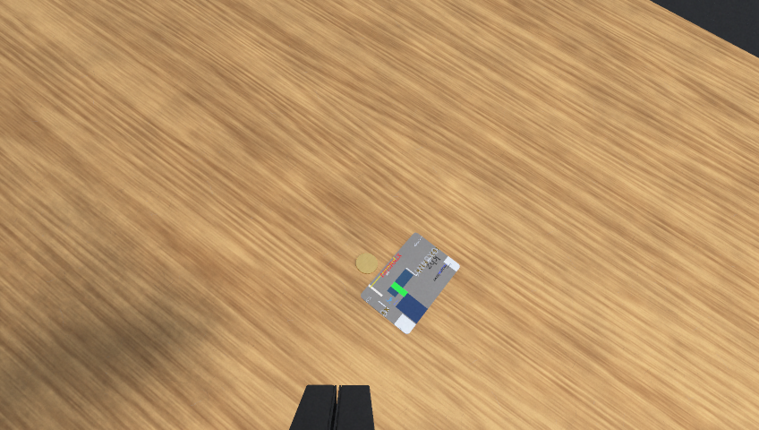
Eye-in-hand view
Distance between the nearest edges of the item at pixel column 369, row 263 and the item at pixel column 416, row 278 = 0.4 centimeters
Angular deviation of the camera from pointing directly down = 30 deg
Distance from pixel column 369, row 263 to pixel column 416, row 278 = 4.5 centimeters
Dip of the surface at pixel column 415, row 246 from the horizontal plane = 0 deg
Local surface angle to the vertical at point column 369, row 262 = 90 deg
